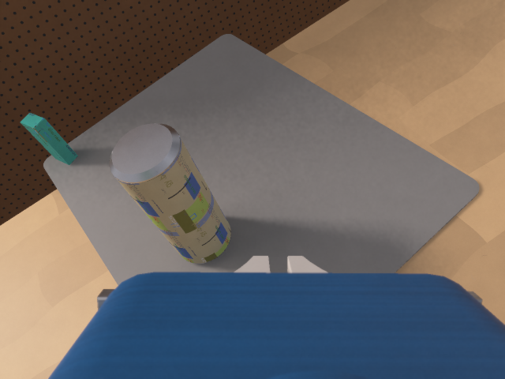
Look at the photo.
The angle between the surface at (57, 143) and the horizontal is 90°.
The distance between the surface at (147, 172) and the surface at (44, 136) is 0.248 m.
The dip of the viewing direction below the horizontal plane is 52°.
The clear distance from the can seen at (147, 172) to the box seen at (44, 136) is 0.188 m.
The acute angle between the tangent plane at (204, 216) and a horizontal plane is 90°.
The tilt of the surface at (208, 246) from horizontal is 90°.
